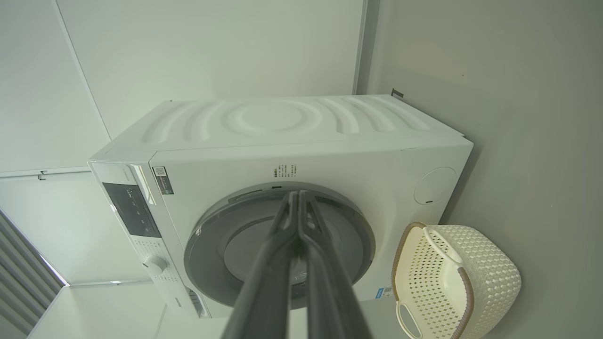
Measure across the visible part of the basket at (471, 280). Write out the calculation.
Real size: about 30.0 cm
Endpoints: (392, 280), (520, 280)
Size in pixels = 520 - 392 = 128 px
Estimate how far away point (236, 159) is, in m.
0.432
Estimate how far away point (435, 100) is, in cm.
64.4
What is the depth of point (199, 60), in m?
0.900
